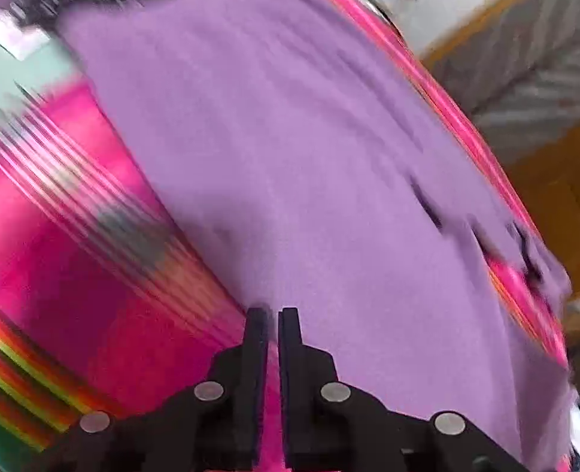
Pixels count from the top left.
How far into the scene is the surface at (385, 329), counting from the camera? 20.9 cm.
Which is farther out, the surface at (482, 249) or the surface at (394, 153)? The surface at (482, 249).
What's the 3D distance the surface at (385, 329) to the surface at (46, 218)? 18.5 cm.
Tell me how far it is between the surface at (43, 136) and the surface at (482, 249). 42.3 cm.
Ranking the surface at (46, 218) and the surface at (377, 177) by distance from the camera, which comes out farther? The surface at (377, 177).
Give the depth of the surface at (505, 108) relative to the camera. 156.9 cm.
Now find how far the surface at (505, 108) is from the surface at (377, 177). 177.3 cm.
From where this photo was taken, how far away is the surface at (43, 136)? 12.2 cm.
